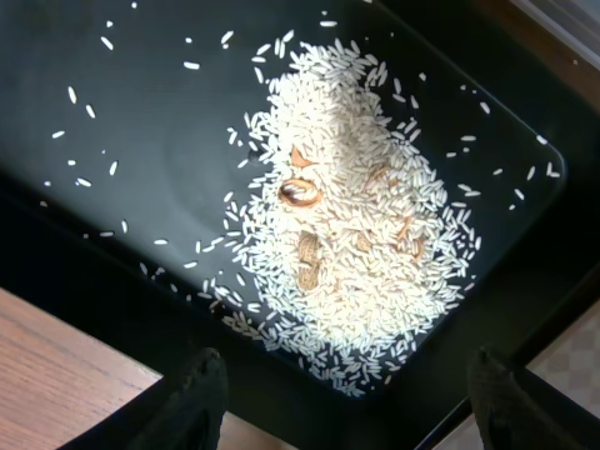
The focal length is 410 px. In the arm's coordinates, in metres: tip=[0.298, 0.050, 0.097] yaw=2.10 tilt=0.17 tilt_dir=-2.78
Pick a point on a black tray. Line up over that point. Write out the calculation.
Black tray: pixel (73, 276)
Spot straight below the gripper: (336, 236)
Gap right in the image ≈ -0.118 m
Gap up in the image ≈ -0.016 m
Image right, in the arm's axes = (cos(yaw), sin(yaw)) = (cos(2.10), sin(2.10)) = (-0.505, 0.863)
Image up, in the arm's axes = (-sin(yaw), cos(yaw)) = (-0.863, -0.505)
Move = gap right × image right + gap up × image up = -0.118 × (-0.505, 0.863) + (-0.016) × (-0.863, -0.505) = (0.073, -0.094) m
New position = tip + move = (0.298, 0.050) + (0.073, -0.094) = (0.371, -0.044) m
Length of the move = √(0.073² + (-0.094)²) = 0.119 m
Lined up to begin with (within 0.02 m)? 0.119 ≥ 0.02, so no
